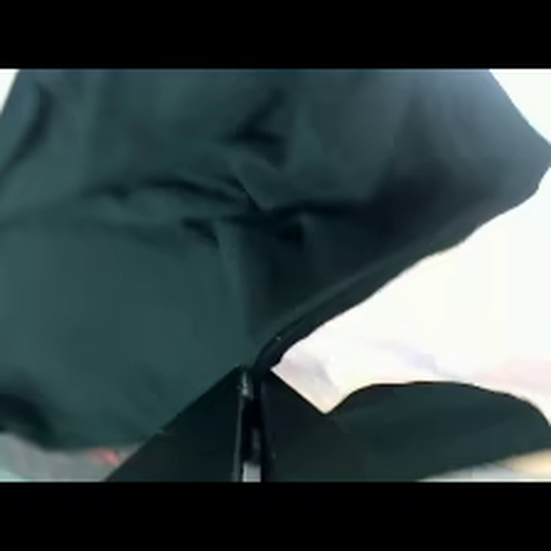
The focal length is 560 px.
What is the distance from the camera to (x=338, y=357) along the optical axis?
1.213ft

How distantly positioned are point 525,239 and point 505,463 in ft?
0.41

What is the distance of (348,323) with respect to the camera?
1.182ft

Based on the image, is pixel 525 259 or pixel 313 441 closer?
pixel 313 441

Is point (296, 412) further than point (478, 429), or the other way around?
point (478, 429)

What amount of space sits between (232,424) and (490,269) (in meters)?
0.23

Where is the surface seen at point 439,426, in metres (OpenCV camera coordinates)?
(0.116, 0.070, 0.328)

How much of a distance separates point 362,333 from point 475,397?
0.248 ft

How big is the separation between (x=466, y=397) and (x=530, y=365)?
0.04 metres

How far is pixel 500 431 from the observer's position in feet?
1.03

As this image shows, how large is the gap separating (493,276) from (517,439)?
0.296ft

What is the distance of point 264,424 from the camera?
13.9cm

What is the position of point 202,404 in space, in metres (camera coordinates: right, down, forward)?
(-0.009, 0.023, 0.133)

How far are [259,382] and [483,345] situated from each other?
0.21 metres

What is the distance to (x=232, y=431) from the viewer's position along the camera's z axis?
0.396 feet

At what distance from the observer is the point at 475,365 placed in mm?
322

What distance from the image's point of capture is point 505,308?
12.06 inches

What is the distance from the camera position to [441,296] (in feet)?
1.07

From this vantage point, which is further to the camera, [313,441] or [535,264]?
[535,264]

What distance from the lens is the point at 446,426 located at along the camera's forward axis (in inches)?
12.84

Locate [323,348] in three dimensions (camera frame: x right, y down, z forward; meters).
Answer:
(0.055, 0.028, 0.372)
